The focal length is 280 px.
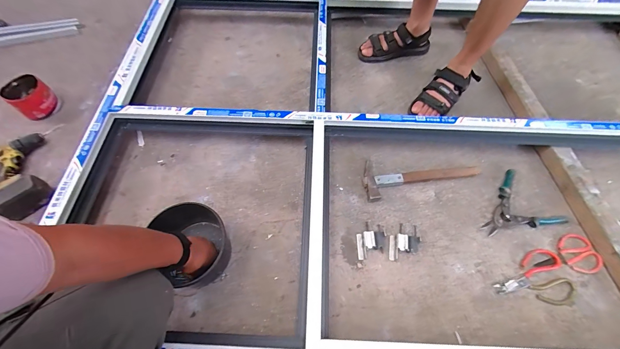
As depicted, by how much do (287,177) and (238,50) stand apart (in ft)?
2.202

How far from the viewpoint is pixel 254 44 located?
1.163m

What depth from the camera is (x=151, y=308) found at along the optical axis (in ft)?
1.541

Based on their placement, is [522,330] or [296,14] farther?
[296,14]

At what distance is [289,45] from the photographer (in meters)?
1.108

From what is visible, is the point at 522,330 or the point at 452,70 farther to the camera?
the point at 452,70

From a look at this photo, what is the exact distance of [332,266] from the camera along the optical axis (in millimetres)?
689

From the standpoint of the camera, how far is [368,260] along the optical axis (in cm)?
69.2

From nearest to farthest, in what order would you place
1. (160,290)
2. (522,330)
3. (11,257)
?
1. (11,257)
2. (160,290)
3. (522,330)

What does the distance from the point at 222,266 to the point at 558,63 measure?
1.271 metres

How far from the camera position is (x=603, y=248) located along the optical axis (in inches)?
26.62

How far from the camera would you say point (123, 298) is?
17.72 inches

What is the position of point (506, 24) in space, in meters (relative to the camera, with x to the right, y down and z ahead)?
(0.478, -0.365, 0.683)

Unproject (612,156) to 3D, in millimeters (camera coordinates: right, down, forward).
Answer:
(859, -51, 796)

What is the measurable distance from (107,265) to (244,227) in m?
0.371

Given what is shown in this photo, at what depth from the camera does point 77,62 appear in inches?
46.71

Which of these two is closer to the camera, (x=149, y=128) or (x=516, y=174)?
(x=516, y=174)

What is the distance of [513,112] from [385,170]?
17.82 inches

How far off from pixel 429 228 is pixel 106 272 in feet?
2.225

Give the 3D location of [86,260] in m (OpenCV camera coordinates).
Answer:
(-0.289, 0.111, 0.363)

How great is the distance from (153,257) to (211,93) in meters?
0.732

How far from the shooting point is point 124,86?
96.1 centimetres

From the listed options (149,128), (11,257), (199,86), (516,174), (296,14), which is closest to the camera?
(11,257)
